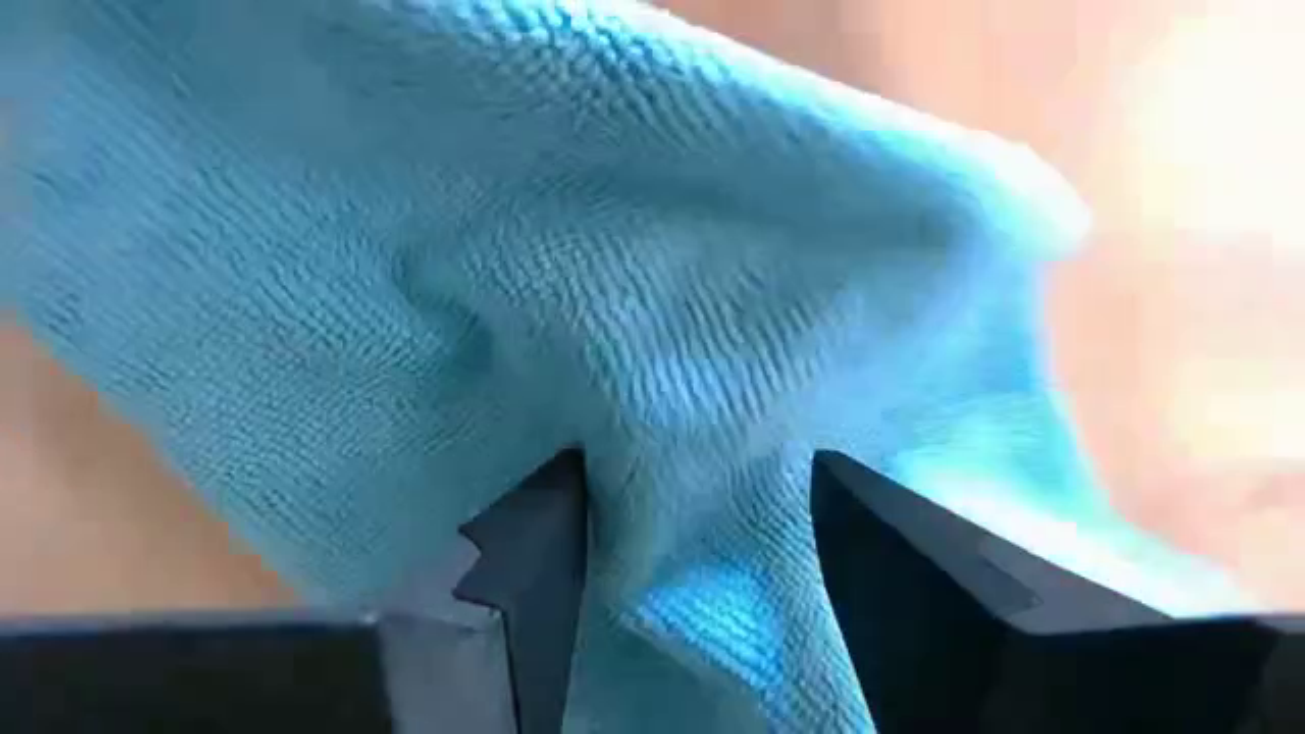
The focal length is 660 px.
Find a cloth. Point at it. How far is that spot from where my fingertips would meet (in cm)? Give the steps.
Where the fingertips would meet: at (716, 482), depth ≈ 10.9 cm
Cloth: at (429, 241), depth ≈ 10.6 cm
Ahead = object depth − fingertip depth = 10.6 − 10.9 = -0.3 cm
Right of the fingertips ≈ -4.6 cm
Down from the fingertips ≈ -3.9 cm
Straight-line distance = √(ahead² + right² + down²) = √((-0.3)² + (-4.6)² + (-3.9)²) = 6.0 cm
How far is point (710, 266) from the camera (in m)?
0.100
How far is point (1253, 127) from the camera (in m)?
0.139
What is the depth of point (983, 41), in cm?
12.9
